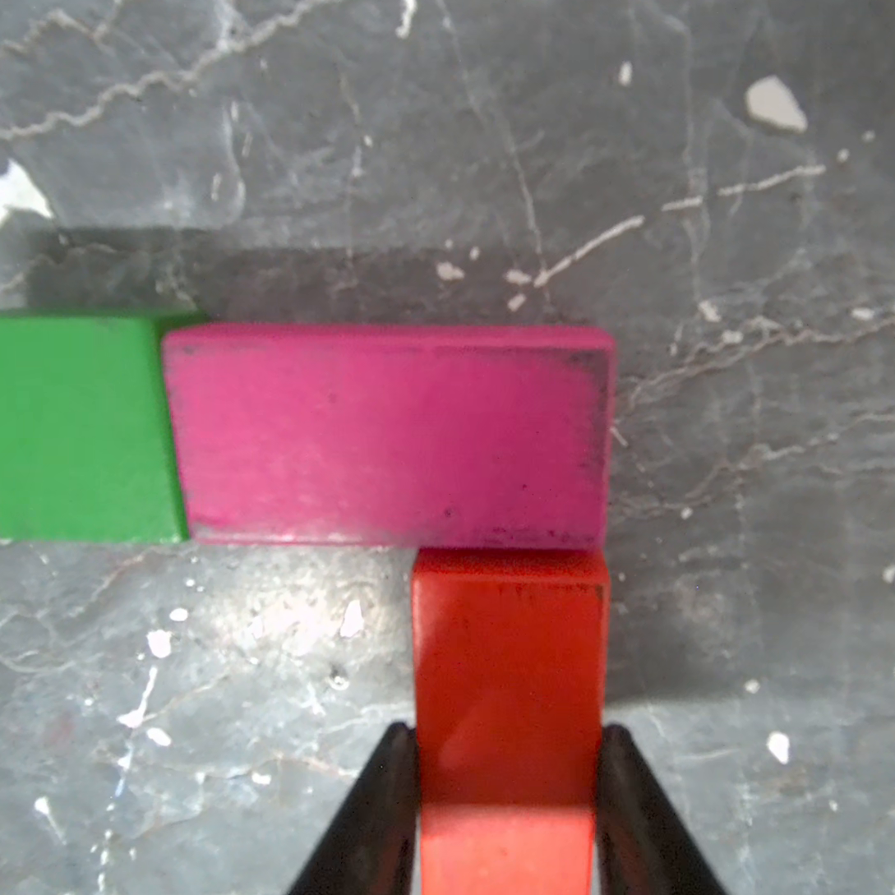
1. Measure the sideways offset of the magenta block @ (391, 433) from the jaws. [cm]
1.8 centimeters left
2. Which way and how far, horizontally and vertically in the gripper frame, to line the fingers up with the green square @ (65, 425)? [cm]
6.3 centimeters left and 5.5 centimeters up
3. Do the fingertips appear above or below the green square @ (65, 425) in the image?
below
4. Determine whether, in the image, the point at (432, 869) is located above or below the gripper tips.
below
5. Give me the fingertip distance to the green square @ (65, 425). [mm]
83 millimeters
